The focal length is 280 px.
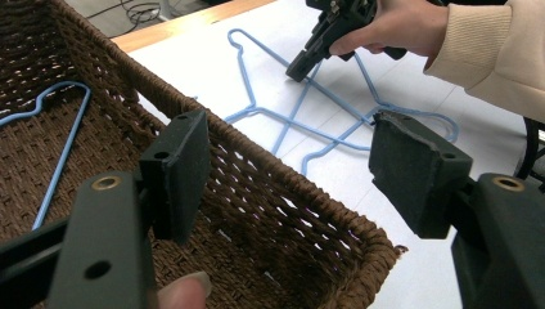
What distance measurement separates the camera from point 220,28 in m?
0.492

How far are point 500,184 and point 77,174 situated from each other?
0.312 metres

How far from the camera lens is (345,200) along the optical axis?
0.275 meters

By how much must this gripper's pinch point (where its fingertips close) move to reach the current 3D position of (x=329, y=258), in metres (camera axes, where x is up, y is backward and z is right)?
(-0.060, -0.041, 0.026)

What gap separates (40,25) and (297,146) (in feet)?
0.972

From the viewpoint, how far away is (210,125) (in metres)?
0.172

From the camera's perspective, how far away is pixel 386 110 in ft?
1.227

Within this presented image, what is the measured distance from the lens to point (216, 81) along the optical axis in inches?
15.27

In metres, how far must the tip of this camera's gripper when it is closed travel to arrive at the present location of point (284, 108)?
0.259

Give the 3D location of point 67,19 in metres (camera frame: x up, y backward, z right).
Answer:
(0.127, -0.261, -0.193)

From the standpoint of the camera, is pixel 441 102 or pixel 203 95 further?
pixel 441 102

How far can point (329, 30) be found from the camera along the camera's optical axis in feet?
1.046

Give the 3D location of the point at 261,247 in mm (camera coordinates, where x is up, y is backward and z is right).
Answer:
(-68, -204, -8)

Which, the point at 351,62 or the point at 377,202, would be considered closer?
the point at 377,202

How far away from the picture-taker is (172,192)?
0.266 feet

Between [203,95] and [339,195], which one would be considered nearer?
[339,195]

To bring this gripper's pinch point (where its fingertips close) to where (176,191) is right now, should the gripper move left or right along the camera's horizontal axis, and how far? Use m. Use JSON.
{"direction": "left", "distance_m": 0.033}

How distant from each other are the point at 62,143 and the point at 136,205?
28.9 centimetres

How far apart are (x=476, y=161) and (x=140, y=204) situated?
1.220 feet

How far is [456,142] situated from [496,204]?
0.332 meters

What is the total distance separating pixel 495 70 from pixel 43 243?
1.230 ft

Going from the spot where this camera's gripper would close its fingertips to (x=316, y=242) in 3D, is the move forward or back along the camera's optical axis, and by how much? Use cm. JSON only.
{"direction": "forward", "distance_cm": 4.4}

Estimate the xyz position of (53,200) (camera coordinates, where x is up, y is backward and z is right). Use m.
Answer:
(-0.040, -0.246, -0.195)

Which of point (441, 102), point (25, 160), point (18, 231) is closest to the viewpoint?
point (18, 231)

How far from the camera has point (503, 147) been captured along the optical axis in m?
0.345

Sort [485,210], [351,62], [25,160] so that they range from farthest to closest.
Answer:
[351,62] → [25,160] → [485,210]

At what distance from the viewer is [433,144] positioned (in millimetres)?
81
